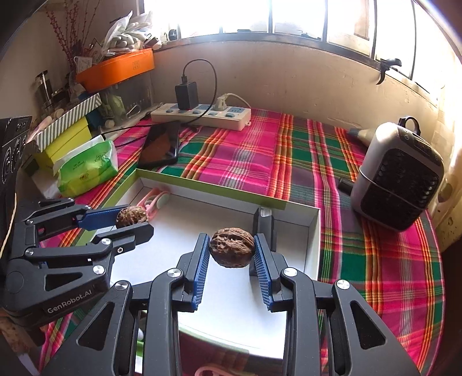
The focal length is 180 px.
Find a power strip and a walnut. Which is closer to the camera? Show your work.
Power strip: pixel (233, 118), depth ≈ 34.2 cm
Walnut: pixel (231, 245), depth ≈ 10.3 cm
Depths: 10.3 < 34.2
Answer: walnut
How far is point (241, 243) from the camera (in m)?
0.106
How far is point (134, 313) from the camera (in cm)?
6.3
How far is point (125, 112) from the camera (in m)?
0.436
